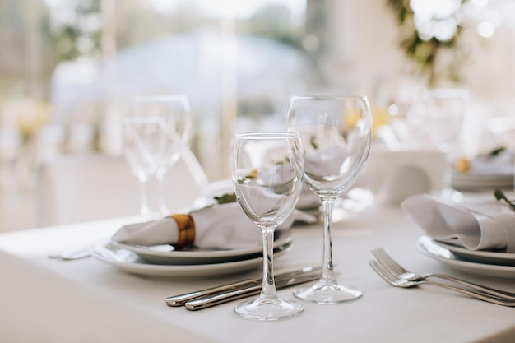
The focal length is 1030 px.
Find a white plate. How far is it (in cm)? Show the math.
Position in the image: (173, 271)
Endpoints: (91, 254), (287, 251)
Apparent size = √((287 − 91)² + (254 − 251)²) = 196 px
True size ≈ 24.9 cm
Depth = focal length × true size ÷ apparent size = 1030 × 24.9 ÷ 196 = 130.9 cm
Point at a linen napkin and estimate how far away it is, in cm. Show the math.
Position in the image: (206, 229)
Endpoints: (112, 237), (314, 220)
Apparent size = √((314 − 112)² + (237 − 220)²) = 203 px
True size ≈ 27.6 cm
Depth = focal length × true size ÷ apparent size = 1030 × 27.6 ÷ 203 = 140.0 cm
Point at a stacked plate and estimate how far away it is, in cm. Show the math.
Position in the image: (183, 259)
Endpoints: (95, 257), (290, 247)
Apparent size = √((290 − 95)² + (257 − 247)²) = 195 px
True size ≈ 25.3 cm
Depth = focal length × true size ÷ apparent size = 1030 × 25.3 ÷ 195 = 133.6 cm
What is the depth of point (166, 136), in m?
1.670
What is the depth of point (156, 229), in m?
1.371
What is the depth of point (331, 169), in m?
1.260
